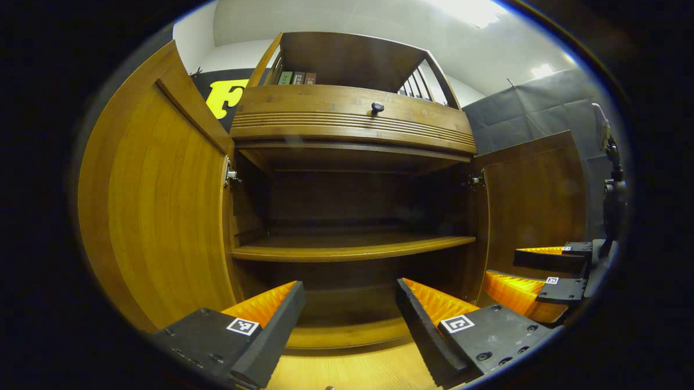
- What is the depth value of the spot at pixel x=420, y=87? [inches]
- 24.7 inches
- what is distance between the spot at pixel x=376, y=197 and the spot at pixel x=432, y=280
[inches]
- 16.1 inches
- Judging from the image, how far is the spot at pixel x=460, y=121 from the spot at pixel x=420, y=87? [inches]
- 14.9 inches
- Give the depth of the spot at pixel x=505, y=216 relative to the camera. [inches]
- 12.0 inches
